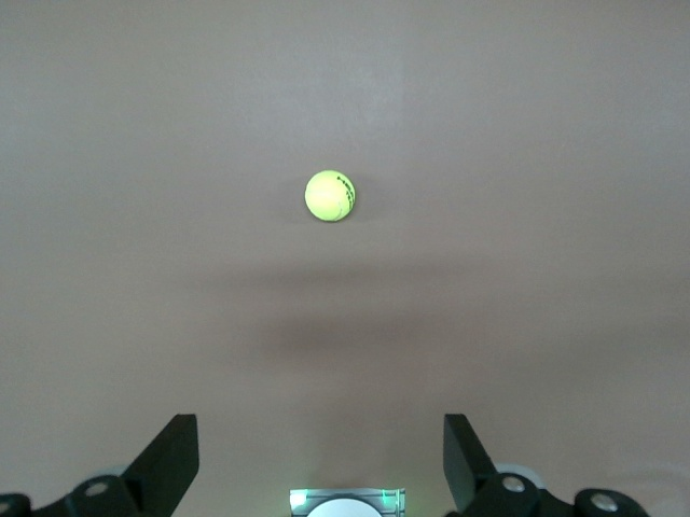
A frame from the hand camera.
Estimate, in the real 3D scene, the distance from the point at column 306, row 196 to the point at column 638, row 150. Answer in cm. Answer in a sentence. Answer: The actual distance between the point at column 306, row 196 and the point at column 638, row 150 is close to 46.1 cm.
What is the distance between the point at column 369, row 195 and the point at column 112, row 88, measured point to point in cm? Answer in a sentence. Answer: distance from the point at column 369, row 195 to the point at column 112, row 88 is roughly 37.1 cm
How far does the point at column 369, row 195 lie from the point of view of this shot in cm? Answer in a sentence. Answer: In camera coordinates, the point at column 369, row 195 has a depth of 58.5 cm.
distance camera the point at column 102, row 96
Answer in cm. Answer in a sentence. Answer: Looking through the camera, the point at column 102, row 96 is about 55.3 cm away.
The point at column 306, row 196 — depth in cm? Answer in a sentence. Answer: From the lens, the point at column 306, row 196 is about 55.0 cm away.
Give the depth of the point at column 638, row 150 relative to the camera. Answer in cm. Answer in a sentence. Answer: Along the camera's viewing axis, the point at column 638, row 150 is 57.1 cm out.
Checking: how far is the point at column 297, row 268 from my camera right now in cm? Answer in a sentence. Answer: Measured from the camera, the point at column 297, row 268 is 60.8 cm away.
